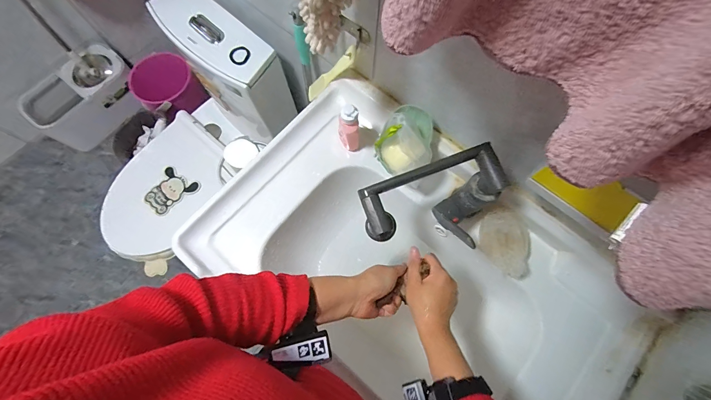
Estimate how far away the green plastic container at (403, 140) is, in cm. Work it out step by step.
Endpoints: (404, 105), (403, 172)
Actual size ≈ 11.4 cm
Size in the image = √((404 − 403)² + (172 − 105)²) = 67 px
Focal length ≈ 310 px
Depth = focal length × actual size / size in the image = 310 × 11.4 / 67 = 52.7 cm
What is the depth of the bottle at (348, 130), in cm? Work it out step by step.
Endpoints: (348, 103), (348, 150)
Actual size ≈ 8.5 cm
Size in the image = 150 − 103 = 47 px
Depth = focal length × actual size / size in the image = 310 × 8.5 / 47 = 56.1 cm
